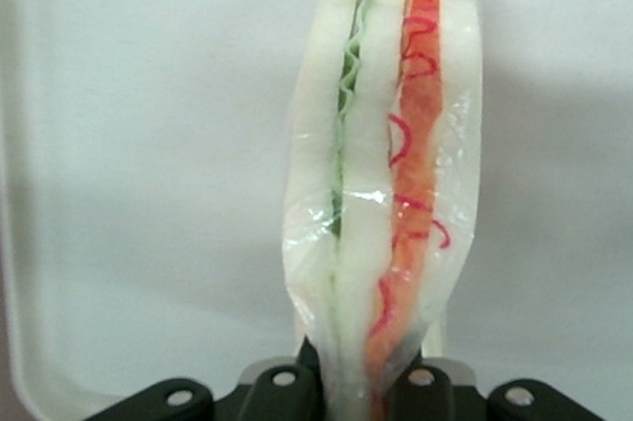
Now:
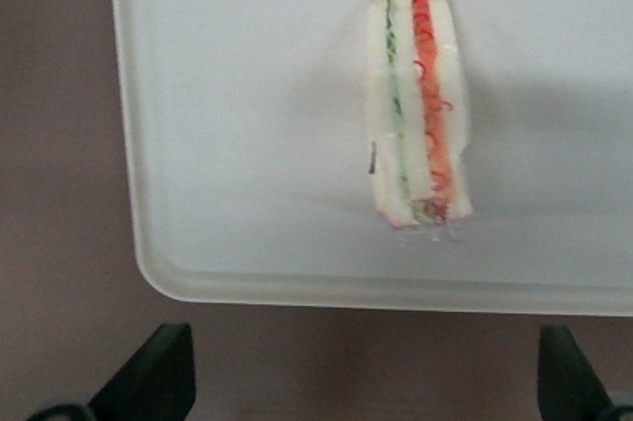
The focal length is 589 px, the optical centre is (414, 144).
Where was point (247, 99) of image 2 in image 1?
[186, 150]
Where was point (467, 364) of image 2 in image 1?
out of view
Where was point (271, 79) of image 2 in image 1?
[224, 124]
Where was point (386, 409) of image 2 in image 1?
out of view
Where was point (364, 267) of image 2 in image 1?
hidden
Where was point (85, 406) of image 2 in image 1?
on the gripper
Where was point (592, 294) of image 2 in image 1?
out of view
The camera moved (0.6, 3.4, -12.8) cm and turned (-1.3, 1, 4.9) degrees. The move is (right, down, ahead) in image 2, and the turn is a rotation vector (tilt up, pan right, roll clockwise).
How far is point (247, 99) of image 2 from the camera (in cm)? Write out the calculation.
Same point in image 1: (186, 150)
Lens distortion: small
Without the rotation = (186, 150) rotated by (1.3, -1, -4.9) degrees = (175, 157)
Shift in x = 175 - 247 = -72 px
Pixels from centre = 175 - 414 = -239 px
Depth = (focal length * move right - pixels from centre * move ahead) / shift = (589 * 0.6 - (-239) * (-12.8)) / (-72) = (353.4 - 3059.2) / (-72) = -2705.8 / (-72) = 37.6 cm
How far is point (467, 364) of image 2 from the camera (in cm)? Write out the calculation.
Same point in image 1: out of view, so can't triangulate
Depth by eye ~ 43.9 cm
